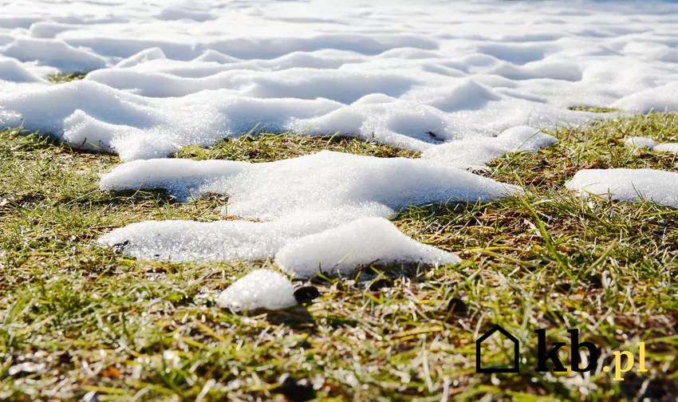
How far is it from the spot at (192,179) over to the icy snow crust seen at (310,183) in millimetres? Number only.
198
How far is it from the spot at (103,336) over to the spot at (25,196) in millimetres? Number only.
441
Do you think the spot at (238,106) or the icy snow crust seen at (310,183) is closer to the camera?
icy snow crust seen at (310,183)
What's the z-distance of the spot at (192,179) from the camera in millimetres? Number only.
1154
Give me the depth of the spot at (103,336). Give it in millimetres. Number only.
743
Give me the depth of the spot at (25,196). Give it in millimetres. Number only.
1099
